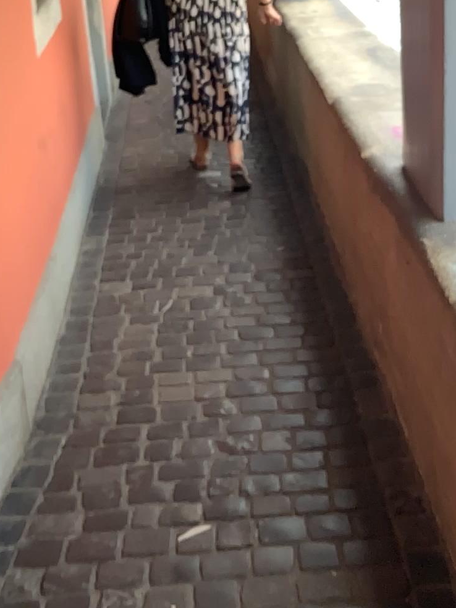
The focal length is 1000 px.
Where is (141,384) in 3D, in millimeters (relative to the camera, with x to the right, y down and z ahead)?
(-249, 228, 2942)

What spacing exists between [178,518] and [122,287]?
135 cm

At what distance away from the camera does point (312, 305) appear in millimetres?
3380

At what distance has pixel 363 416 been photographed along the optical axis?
8.91 ft

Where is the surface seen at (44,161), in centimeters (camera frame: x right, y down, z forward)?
(-61, -47, 333)

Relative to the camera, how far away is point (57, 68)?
12.3ft

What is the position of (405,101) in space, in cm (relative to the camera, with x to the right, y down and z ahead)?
(42, -47, 229)

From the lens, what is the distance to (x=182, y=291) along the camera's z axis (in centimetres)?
352

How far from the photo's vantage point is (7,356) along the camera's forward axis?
265cm

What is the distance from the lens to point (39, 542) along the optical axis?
7.69ft

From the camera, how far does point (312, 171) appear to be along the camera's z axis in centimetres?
419

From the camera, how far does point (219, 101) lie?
14.9 ft

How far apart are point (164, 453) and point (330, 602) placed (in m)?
0.68

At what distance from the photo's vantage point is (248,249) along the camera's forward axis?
12.7ft
